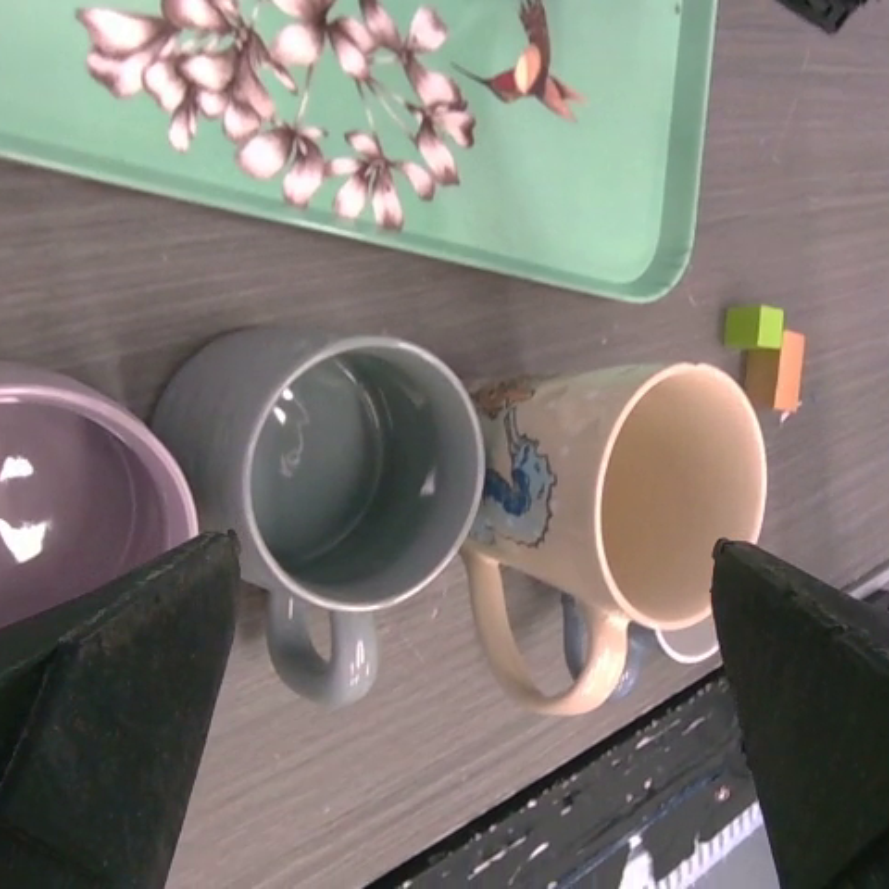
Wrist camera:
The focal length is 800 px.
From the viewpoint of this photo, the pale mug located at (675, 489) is 32.3 cm away.
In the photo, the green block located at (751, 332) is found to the right of the gripper.
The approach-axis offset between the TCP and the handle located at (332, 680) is 3.4 cm.
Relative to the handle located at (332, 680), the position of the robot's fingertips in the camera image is higher.
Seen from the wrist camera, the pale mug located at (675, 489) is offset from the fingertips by 7.8 cm to the right.
